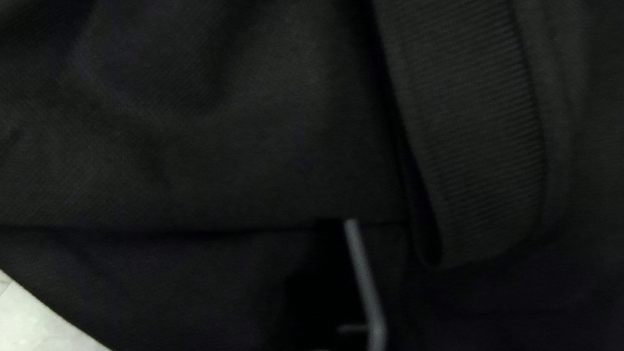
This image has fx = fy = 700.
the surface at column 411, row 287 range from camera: 18.8 cm.
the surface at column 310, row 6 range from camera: 14.4 cm.
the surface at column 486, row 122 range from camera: 14.2 cm.
